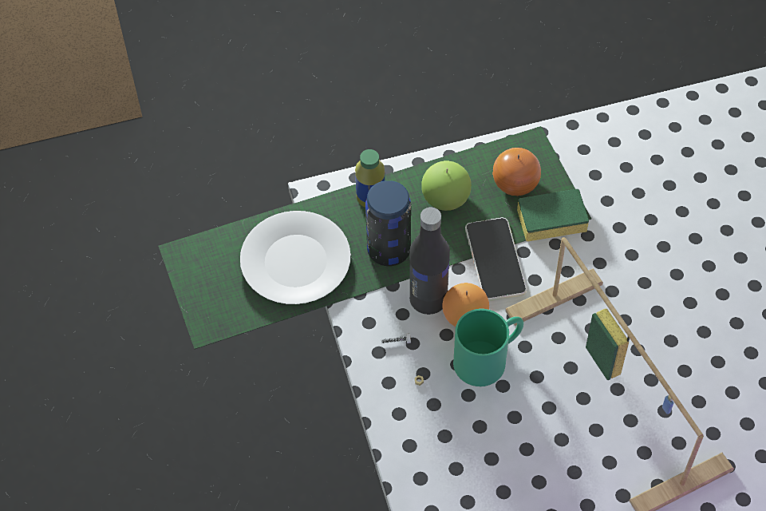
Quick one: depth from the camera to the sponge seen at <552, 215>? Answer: Maybe 2.36 meters.
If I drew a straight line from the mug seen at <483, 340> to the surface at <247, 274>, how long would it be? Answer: approx 0.39 meters
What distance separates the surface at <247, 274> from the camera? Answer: That's 2.33 meters.
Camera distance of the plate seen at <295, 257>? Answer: Looks like 2.36 meters.
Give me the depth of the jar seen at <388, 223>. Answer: The depth is 2.24 meters.
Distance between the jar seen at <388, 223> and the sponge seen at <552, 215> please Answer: It's about 0.29 meters.
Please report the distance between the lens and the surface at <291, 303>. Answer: Looks like 2.30 meters.
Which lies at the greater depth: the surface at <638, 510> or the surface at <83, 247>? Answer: The surface at <83, 247> is the more distant one.
